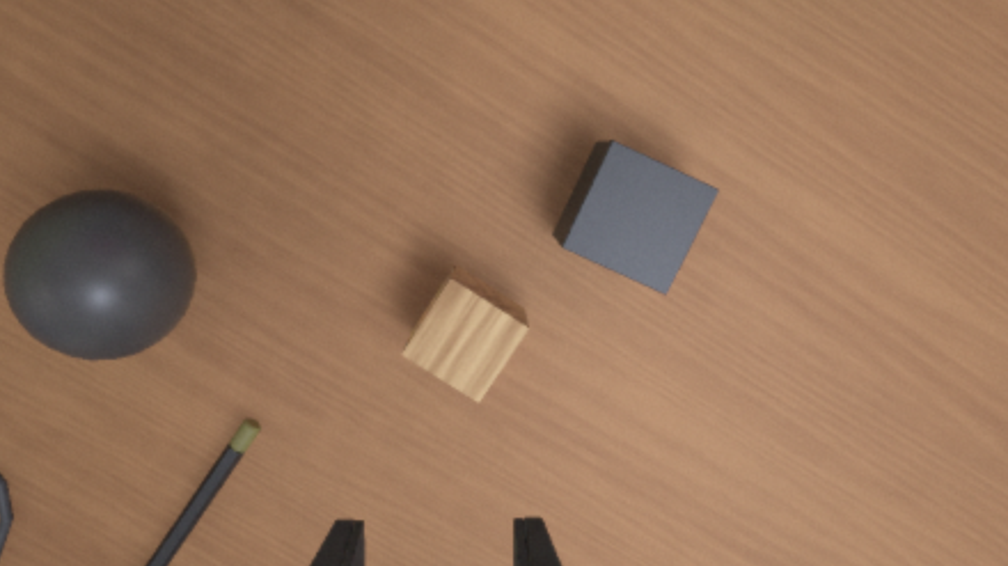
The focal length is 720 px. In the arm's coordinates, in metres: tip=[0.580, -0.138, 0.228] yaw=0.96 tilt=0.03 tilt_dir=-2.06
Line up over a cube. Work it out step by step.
Cube: at (466, 333)
Going straight down, the gripper lands at: (466, 346)
Gap right in the picture ≈ 0.000 m
Gap up in the picture ≈ 0.005 m
Picture right, in the arm's axes = (cos(yaw), sin(yaw)) = (cos(0.96), sin(0.96)) = (0.574, 0.819)
Picture up, in the arm's axes = (-sin(yaw), cos(yaw)) = (-0.819, 0.574)
Move = gap right × picture right + gap up × picture up = 0.000 × (0.574, 0.819) + 0.005 × (-0.819, 0.574) = (-0.004, 0.003) m
Target = tip + move = (0.580, -0.138) + (-0.004, 0.003) = (0.576, -0.135) m
Length of the move = √((-0.004)² + 0.003²) = 0.005 m
Lined up to begin with (within 0.02 m)? 0.005 < 0.02, so yes
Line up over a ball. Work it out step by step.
Ball: at (99, 273)
Going straight down, the gripper lands at: (466, 346)
Gap right in the picture ≈ -0.127 m
Gap up in the picture ≈ 0.035 m
Picture right, in the arm's axes = (cos(yaw), sin(yaw)) = (cos(0.96), sin(0.96)) = (0.574, 0.819)
Picture up, in the arm's axes = (-sin(yaw), cos(yaw)) = (-0.819, 0.574)
Move = gap right × picture right + gap up × picture up = -0.127 × (0.574, 0.819) + 0.035 × (-0.819, 0.574) = (-0.102, -0.084) m
Target = tip + move = (0.580, -0.138) + (-0.102, -0.084) = (0.478, -0.222) m
Length of the move = √((-0.102)² + (-0.084)²) = 0.132 m
Lined up to begin with (within 0.02 m)? 0.132 ≥ 0.02, so no
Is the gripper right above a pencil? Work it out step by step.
Pencil: at (179, 530)
Going straight down, the gripper lands at: (466, 346)
Gap right in the picture ≈ -0.131 m
Gap up in the picture ≈ -0.093 m
Picture right, in the arm's axes = (cos(yaw), sin(yaw)) = (cos(0.96), sin(0.96)) = (0.574, 0.819)
Picture up, in the arm's axes = (-sin(yaw), cos(yaw)) = (-0.819, 0.574)
Move = gap right × picture right + gap up × picture up = -0.131 × (0.574, 0.819) + (-0.093) × (-0.819, 0.574) = (0.001, -0.161) m
Target = tip + move = (0.580, -0.138) + (0.001, -0.161) = (0.581, -0.299) m
Length of the move = √(0.001² + (-0.161)²) = 0.161 m
Lined up (within 0.02 m)? 0.161 ≥ 0.02, so no
